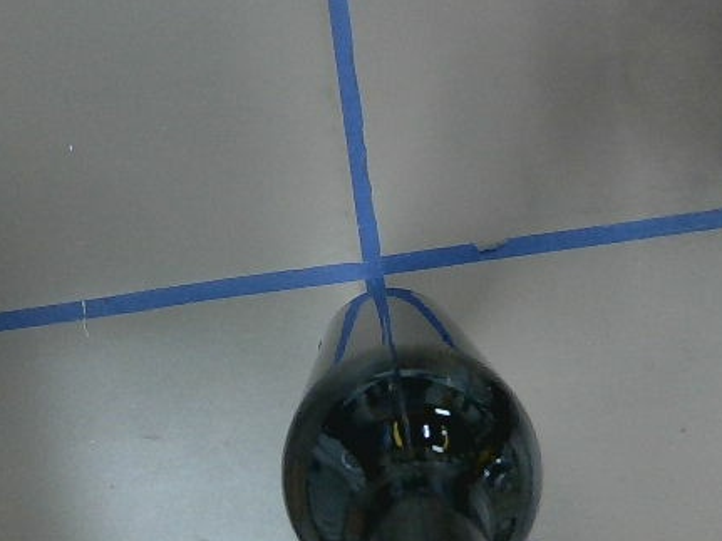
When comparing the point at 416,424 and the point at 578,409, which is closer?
the point at 416,424

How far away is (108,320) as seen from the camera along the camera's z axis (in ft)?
1.348

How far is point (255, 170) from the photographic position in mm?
403

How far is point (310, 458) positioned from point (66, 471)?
26.7 centimetres

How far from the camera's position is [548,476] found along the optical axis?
409mm

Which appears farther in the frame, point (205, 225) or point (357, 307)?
point (205, 225)

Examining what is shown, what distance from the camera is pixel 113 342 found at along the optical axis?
1.350ft

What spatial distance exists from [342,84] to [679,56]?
0.171 m

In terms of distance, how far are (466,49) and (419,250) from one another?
104 millimetres

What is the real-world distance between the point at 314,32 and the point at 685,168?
0.663 ft

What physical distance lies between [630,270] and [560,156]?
7.0cm

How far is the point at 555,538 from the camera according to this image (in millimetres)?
411

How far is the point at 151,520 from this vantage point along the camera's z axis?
41.8cm

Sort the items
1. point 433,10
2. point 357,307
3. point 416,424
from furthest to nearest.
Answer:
1. point 433,10
2. point 357,307
3. point 416,424

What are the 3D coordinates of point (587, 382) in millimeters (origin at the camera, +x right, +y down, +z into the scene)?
(120, 59, 405)

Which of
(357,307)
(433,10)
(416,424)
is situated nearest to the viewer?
(416,424)

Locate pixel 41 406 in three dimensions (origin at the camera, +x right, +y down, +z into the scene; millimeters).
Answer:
(-171, 73, 415)

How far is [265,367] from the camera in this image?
410mm

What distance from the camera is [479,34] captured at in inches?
15.52

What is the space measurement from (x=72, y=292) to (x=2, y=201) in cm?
5.9

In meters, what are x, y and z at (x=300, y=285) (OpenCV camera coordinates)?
(-0.031, 0.008, 0.406)

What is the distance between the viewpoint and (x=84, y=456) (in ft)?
1.367

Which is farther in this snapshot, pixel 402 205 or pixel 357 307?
pixel 402 205
